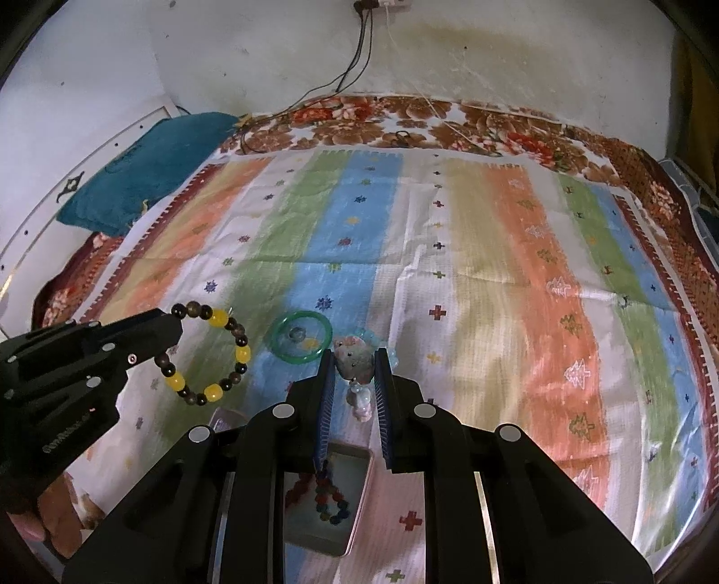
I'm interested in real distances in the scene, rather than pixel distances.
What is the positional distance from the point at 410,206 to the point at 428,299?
7.90 inches

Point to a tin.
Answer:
(355, 508)

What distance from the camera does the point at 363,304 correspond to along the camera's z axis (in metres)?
0.336

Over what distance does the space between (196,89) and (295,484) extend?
4.344ft

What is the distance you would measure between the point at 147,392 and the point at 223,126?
2.914ft

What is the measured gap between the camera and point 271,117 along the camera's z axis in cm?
80.3

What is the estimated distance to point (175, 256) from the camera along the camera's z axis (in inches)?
17.25

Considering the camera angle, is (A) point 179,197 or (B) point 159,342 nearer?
(B) point 159,342

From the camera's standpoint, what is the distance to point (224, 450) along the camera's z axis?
0.207 feet

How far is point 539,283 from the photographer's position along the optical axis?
325 millimetres

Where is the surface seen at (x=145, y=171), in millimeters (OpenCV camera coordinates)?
(-612, -351, 562)

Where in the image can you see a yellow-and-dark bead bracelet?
(209,355)

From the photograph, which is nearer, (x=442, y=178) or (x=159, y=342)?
(x=159, y=342)

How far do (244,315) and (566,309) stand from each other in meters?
0.435

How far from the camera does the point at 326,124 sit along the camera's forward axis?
73.3 cm

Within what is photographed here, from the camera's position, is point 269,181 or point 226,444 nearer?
point 226,444

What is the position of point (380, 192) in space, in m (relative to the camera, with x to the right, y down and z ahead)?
(0.041, -0.186, 0.486)

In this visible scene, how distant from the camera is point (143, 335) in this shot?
4.07 inches

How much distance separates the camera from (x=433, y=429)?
69mm
